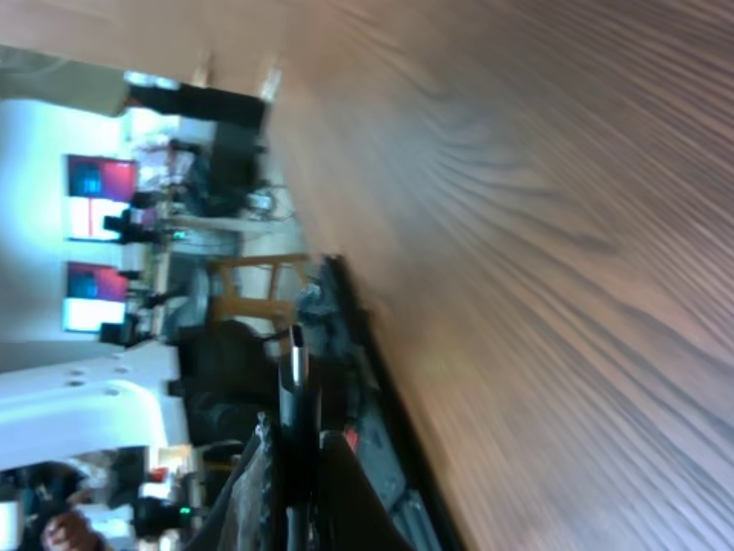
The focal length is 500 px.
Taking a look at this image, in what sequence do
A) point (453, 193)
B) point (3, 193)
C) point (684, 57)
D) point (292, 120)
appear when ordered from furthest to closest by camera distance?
1. point (3, 193)
2. point (292, 120)
3. point (453, 193)
4. point (684, 57)

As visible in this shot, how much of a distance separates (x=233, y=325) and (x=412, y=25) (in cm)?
28.7

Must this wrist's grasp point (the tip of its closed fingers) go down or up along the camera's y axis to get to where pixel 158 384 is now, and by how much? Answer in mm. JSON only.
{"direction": "down", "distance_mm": 38}

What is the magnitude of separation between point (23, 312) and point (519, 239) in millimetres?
3689

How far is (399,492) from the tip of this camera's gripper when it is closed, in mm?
293

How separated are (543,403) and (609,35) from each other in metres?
0.187

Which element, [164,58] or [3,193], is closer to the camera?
[164,58]

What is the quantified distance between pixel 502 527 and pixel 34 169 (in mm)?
3546

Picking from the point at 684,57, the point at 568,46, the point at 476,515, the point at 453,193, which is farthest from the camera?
the point at 453,193

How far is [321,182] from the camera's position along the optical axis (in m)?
0.578

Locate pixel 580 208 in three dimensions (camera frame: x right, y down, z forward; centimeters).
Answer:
(10.7, -3.4, 26.2)

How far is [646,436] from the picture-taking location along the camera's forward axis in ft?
0.740

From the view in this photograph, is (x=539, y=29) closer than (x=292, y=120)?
Yes

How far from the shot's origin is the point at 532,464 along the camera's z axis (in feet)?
0.911

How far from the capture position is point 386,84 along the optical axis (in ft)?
1.479

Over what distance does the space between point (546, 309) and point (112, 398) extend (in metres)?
0.272

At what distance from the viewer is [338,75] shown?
550 mm

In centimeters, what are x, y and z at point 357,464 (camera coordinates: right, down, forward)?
(-0.2, 2.9, 7.7)

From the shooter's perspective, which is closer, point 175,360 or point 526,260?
point 526,260

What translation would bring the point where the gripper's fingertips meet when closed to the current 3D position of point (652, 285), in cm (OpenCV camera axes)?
(13.2, -3.0, 13.3)

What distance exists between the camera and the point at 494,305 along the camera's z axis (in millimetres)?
312

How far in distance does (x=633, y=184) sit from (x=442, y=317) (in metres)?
0.155

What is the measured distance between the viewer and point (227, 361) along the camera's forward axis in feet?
1.100

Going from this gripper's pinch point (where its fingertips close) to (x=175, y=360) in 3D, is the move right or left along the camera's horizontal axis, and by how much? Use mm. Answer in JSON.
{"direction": "left", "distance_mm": 123}

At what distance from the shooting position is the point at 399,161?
42.3cm

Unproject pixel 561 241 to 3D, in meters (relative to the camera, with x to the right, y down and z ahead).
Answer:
(0.101, -0.018, 0.271)

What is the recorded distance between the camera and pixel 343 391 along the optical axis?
394 millimetres
